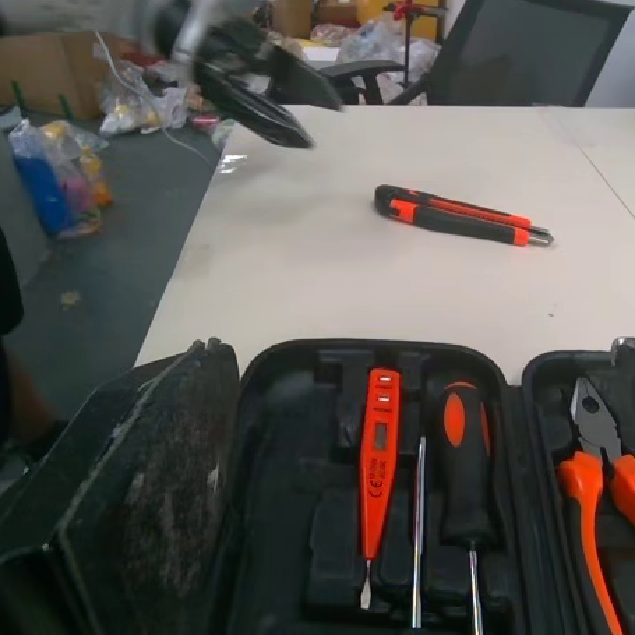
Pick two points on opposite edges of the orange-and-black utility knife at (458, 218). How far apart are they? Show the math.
True size ≈ 15.3 cm
Opposite edges: (375, 198), (552, 242)
Size in the image = sqrt((552 - 375)^2 + (242 - 198)^2) = 182 px
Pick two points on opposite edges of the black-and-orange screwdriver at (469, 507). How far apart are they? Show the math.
True size ≈ 1.9 cm
Opposite edges: (445, 508), (489, 507)
Size in the image = sqrt((489 - 445)^2 + (508 - 507)^2) = 44 px
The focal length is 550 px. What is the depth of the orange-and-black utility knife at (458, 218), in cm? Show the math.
Depth = focal length * true size / size in the image = 550 * 15.3 / 182 = 46.2 cm
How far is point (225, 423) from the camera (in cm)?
9.1
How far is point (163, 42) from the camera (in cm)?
38.8
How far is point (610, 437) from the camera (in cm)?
27.3
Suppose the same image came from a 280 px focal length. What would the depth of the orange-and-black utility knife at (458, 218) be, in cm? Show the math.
Depth = focal length * true size / size in the image = 280 * 15.3 / 182 = 23.5 cm
